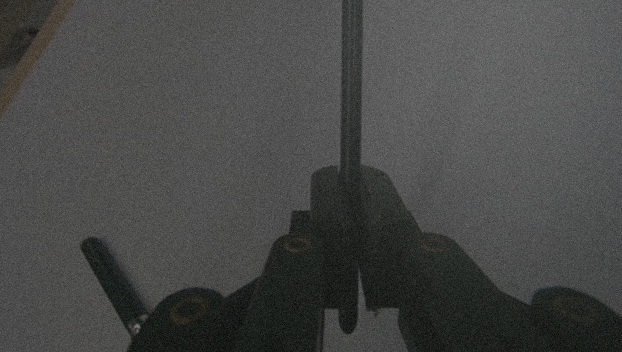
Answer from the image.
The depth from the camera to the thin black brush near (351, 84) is 3.5 inches.
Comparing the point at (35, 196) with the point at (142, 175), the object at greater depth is the point at (35, 196).
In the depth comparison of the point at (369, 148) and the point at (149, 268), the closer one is the point at (369, 148).
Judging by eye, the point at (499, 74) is 6.1 inches from the camera.
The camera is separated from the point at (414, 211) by 5.9 inches.
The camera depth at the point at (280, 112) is 7.7 inches.
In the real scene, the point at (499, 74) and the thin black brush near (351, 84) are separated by 4.2 inches, point to point.
